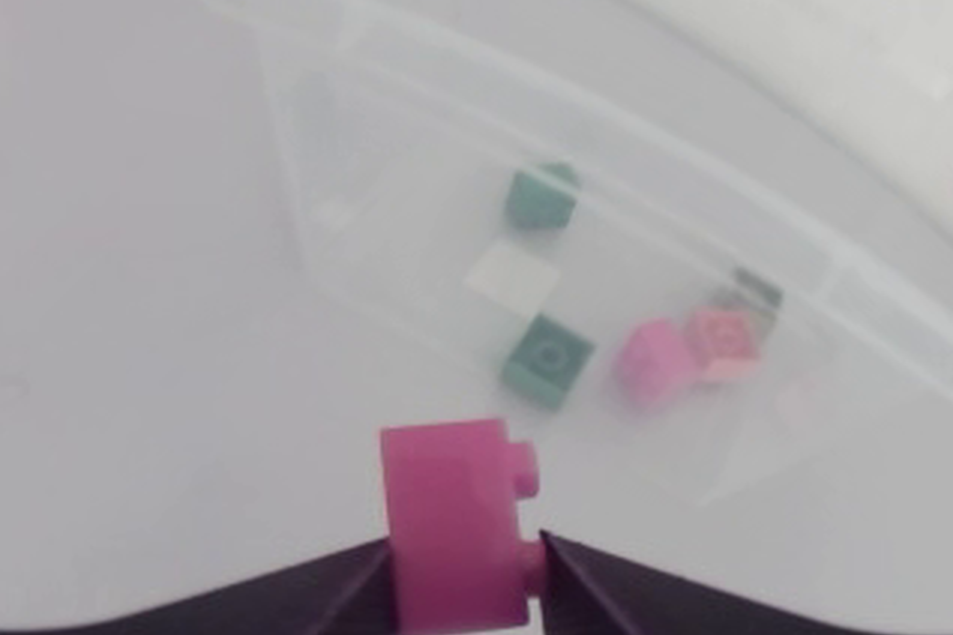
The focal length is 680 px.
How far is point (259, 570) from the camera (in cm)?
25.4
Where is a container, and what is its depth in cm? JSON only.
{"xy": [337, 169], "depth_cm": 23.9}
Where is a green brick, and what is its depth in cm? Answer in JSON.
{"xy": [546, 199], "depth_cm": 19.8}
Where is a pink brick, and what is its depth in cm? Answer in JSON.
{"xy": [460, 528], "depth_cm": 9.6}
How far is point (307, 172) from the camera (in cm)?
24.8
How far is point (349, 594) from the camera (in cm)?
6.8
